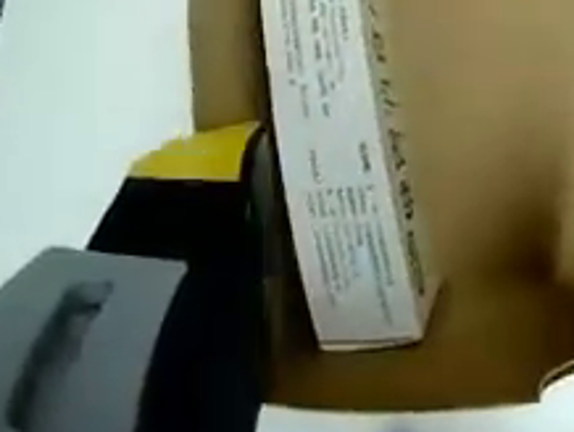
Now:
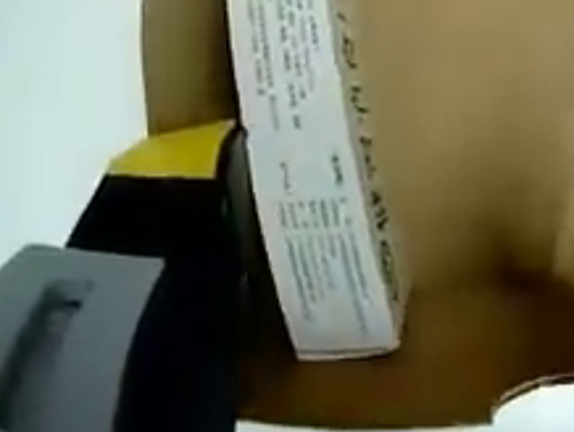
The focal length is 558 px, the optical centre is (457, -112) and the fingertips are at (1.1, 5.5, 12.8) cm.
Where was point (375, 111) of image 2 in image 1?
[403, 105]
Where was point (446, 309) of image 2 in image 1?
[472, 298]
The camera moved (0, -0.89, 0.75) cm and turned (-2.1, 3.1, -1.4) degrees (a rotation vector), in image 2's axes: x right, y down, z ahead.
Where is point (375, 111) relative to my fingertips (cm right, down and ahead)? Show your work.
Same point in image 1: (403, 105)
Lens distortion: too large to triangulate
Depth ≈ 17.7 cm
Right of the camera ≈ -2.8 cm
Down from the camera ≈ 7.6 cm
From the fingertips = (right, down, depth) − fingertips = (-2.8, 7.6, 17.7) − (1.1, 5.5, 12.8) = (-3.9, 2.1, 4.9) cm
Between the fingers? no
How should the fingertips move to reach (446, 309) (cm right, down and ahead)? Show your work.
Same point in image 1: (472, 298)
Lens distortion: too large to triangulate
Depth ≈ 13.7 cm
Right of the camera ≈ -0.4 cm
Down from the camera ≈ 13.1 cm
From the fingertips = (right, down, depth) − fingertips = (-0.4, 13.1, 13.7) − (1.1, 5.5, 12.8) = (-1.5, 7.6, 0.9) cm
Between the fingers? no
